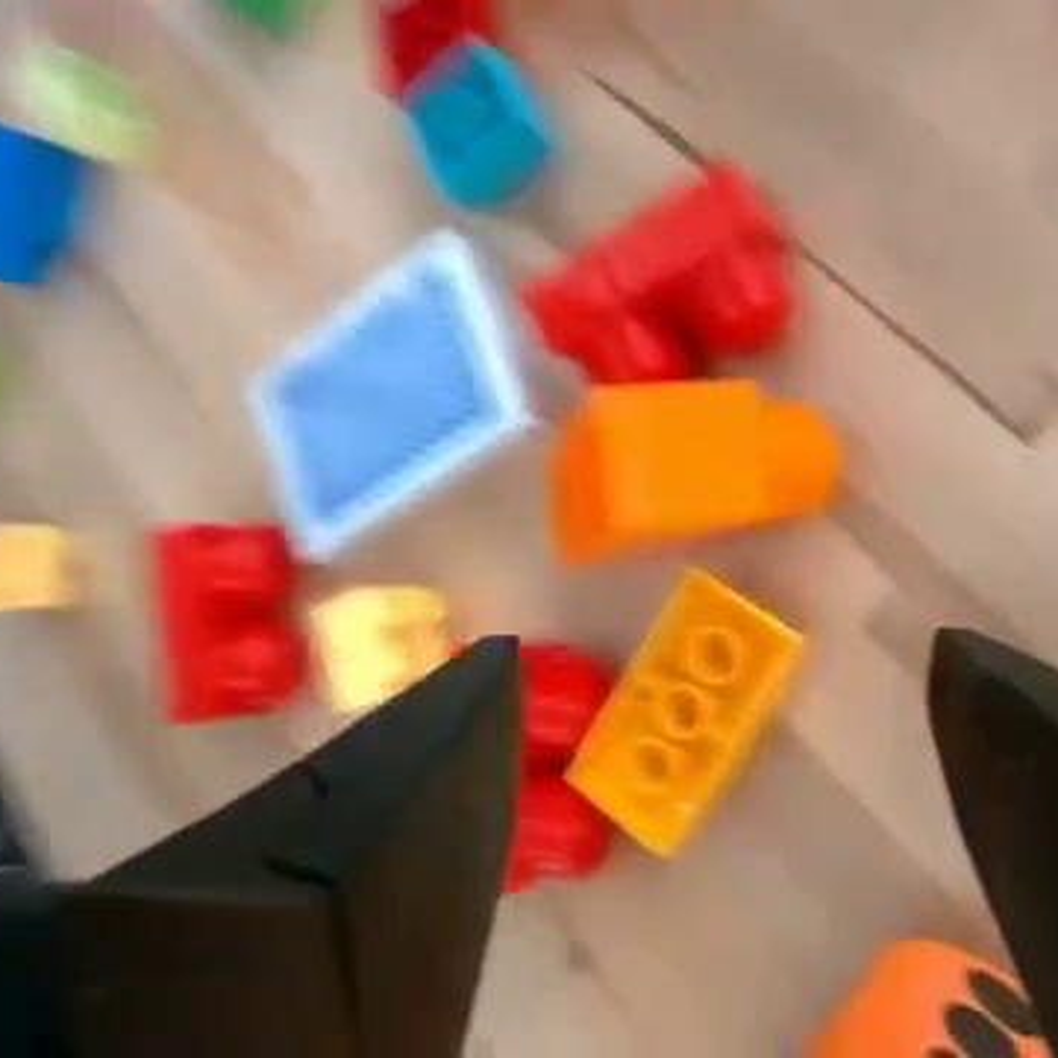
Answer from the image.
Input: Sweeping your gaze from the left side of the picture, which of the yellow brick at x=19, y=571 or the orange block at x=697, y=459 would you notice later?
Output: The orange block.
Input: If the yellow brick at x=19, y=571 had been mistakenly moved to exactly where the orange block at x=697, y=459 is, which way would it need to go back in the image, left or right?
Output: Left.
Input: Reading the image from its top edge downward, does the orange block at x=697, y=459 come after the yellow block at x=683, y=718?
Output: No.
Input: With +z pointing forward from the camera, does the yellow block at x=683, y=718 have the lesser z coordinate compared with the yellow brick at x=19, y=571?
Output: Yes.
